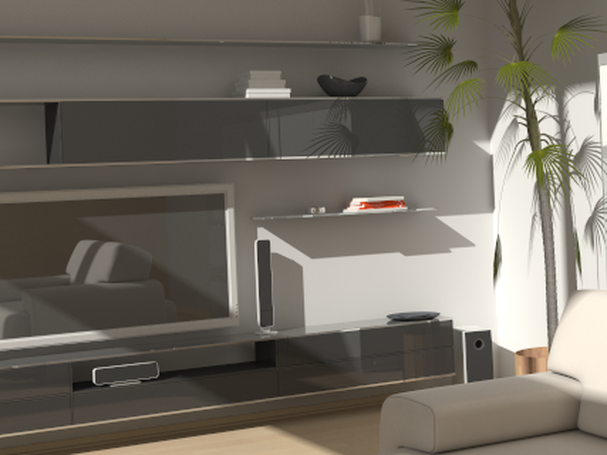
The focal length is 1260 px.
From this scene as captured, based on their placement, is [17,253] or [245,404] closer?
[17,253]

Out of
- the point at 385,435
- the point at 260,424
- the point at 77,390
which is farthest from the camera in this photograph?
the point at 260,424

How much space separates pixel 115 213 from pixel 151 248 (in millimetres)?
244

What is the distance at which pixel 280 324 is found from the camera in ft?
22.2

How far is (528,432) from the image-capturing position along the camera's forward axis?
3802 mm

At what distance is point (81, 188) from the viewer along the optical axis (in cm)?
633

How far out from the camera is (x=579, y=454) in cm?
355

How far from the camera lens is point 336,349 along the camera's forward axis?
6550mm

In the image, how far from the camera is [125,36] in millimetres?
6402

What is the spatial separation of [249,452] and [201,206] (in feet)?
4.24

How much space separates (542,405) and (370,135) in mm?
3001

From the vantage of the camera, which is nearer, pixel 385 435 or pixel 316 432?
pixel 385 435

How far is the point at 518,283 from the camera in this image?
23.1 feet

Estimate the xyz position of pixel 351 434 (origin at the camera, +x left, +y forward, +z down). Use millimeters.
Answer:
(-239, 6188, 1000)

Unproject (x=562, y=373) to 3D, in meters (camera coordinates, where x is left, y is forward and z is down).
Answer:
(-0.82, 3.98, 0.47)

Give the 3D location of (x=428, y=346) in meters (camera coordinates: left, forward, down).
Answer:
(-0.67, 6.77, 0.64)

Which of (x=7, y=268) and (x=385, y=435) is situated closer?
(x=385, y=435)

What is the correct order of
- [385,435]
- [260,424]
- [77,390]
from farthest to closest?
[260,424]
[77,390]
[385,435]

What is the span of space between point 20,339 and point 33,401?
341 mm

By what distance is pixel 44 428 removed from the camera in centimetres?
599

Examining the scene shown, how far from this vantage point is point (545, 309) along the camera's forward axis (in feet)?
22.4

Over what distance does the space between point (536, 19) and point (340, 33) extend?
1.07 m

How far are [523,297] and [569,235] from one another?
594 mm
